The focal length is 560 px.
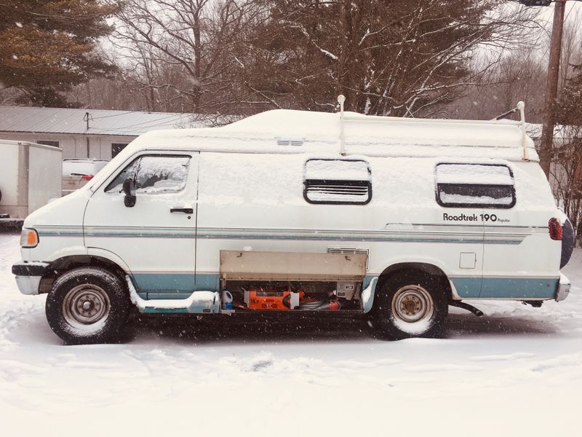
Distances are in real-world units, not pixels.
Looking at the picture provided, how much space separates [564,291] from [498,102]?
38421 millimetres

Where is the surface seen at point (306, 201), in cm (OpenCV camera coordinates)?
(18, -19, 625)

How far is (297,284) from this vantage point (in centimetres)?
645

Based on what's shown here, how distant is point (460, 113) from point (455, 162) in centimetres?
4150

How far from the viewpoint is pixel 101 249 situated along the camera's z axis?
610cm

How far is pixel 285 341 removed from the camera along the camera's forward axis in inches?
255

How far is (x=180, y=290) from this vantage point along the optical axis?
623cm

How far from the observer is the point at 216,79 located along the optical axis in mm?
17562

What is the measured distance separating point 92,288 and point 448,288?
405 cm

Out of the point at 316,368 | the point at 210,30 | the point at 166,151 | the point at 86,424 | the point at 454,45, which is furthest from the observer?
the point at 210,30

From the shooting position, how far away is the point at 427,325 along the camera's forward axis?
6398 mm

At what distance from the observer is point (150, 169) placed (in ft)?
20.7

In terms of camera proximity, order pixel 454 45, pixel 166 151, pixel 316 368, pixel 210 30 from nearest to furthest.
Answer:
pixel 316 368 < pixel 166 151 < pixel 454 45 < pixel 210 30

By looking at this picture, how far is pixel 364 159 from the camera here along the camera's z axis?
6.38 metres

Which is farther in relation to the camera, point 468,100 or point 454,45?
point 468,100

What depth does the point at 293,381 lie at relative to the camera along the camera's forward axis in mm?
4910

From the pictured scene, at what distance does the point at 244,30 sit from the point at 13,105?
27294 millimetres

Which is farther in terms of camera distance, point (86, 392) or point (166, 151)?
point (166, 151)

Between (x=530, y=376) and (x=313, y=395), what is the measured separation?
80.9 inches

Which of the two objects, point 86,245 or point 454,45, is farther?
point 454,45

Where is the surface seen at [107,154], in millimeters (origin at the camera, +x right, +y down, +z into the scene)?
(-9965, -3453, 30188)

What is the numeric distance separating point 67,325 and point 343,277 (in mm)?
3057

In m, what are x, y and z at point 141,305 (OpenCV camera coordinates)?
(-1.62, 0.94, 6.03)
